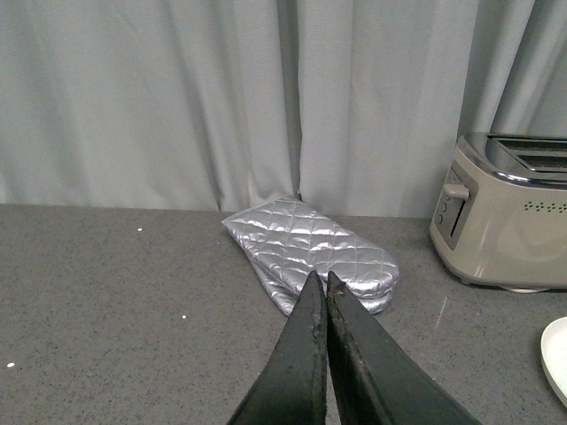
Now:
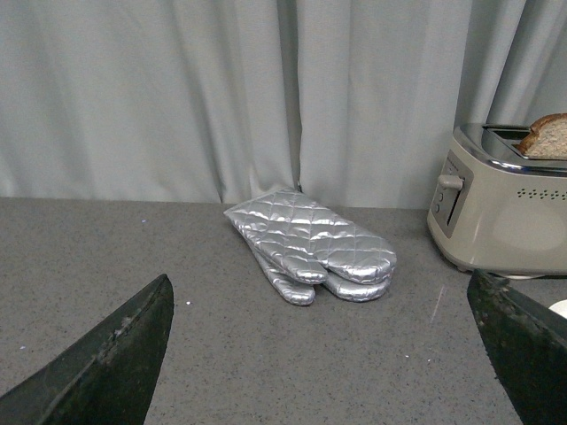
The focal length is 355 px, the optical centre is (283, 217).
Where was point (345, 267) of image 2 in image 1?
[345, 281]
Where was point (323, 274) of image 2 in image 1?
hidden
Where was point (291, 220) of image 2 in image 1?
[291, 229]
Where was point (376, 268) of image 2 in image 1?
[377, 282]
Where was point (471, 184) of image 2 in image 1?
[476, 195]
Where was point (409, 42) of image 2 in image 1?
[412, 50]
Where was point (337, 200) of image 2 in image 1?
[337, 209]
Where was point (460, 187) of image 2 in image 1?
[466, 197]
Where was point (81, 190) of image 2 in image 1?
[75, 197]
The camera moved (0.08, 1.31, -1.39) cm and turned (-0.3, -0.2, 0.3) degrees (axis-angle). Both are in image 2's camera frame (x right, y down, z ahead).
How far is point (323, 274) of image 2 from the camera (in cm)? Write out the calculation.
Match in image 1: hidden, so can't triangulate
Depth ~ 46.0 cm
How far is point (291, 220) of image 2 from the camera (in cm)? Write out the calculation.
Match in image 1: (291, 229)
Lens distortion: small
With the camera's turn undone = (291, 229) rotated by (0.3, 0.2, -0.3) degrees = (292, 227)
Shift in y = 227 - 220 = 7 px, too small to triangulate
Depth ~ 58.9 cm
